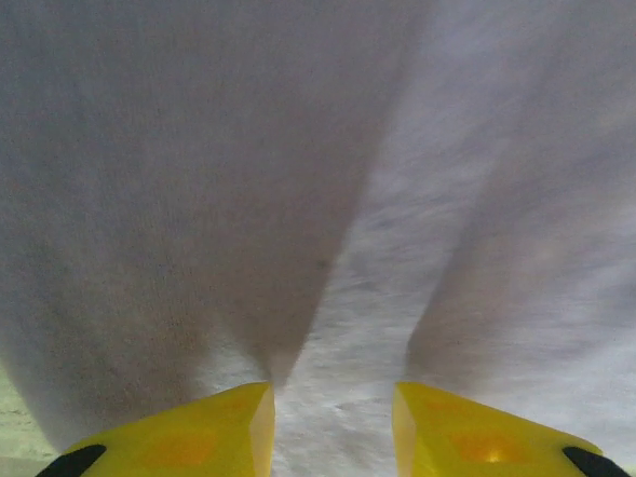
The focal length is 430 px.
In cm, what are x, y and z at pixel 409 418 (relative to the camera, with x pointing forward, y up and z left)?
(7.4, -3.2, -1.6)

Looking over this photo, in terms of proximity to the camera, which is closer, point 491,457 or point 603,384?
point 491,457

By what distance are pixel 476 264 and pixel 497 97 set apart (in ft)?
0.12

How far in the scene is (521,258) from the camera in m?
0.09

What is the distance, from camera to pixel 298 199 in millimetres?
79

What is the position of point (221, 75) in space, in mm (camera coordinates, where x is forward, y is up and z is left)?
(67, 26, 15)

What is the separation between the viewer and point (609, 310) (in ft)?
0.31

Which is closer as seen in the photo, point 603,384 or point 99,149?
point 99,149

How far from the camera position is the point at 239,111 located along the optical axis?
0.07 m

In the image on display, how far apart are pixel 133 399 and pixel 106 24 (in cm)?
8.0

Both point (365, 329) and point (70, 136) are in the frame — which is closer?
point (70, 136)

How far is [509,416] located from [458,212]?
0.126 ft

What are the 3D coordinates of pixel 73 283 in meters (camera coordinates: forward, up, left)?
(0.083, -0.009, 0.047)

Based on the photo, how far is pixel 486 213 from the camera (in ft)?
0.28

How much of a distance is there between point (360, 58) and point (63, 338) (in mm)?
81

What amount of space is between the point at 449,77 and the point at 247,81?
0.110 feet

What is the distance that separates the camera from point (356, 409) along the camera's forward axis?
109 mm

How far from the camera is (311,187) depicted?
0.08m

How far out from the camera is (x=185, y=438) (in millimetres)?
71

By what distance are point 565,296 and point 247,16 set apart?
0.09 m

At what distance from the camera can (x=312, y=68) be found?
6.8 centimetres
